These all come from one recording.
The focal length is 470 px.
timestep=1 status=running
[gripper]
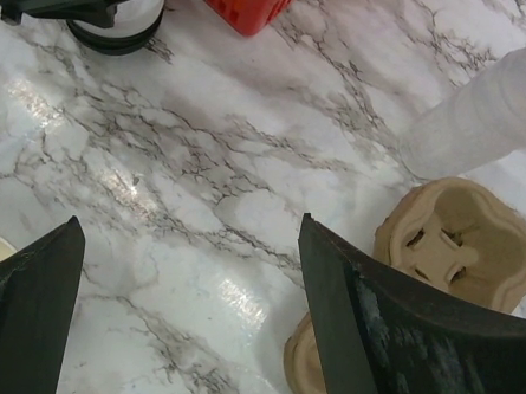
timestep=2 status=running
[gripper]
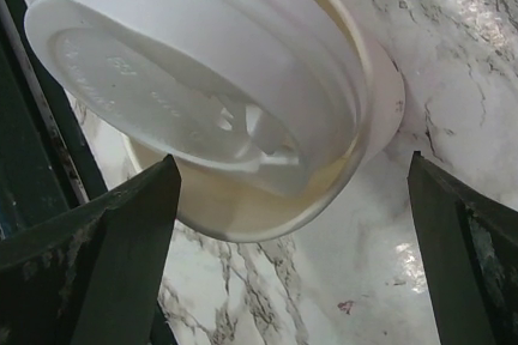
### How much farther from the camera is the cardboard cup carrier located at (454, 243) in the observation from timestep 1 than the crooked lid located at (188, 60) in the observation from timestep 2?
12 in

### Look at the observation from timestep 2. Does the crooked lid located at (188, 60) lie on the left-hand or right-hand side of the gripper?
left

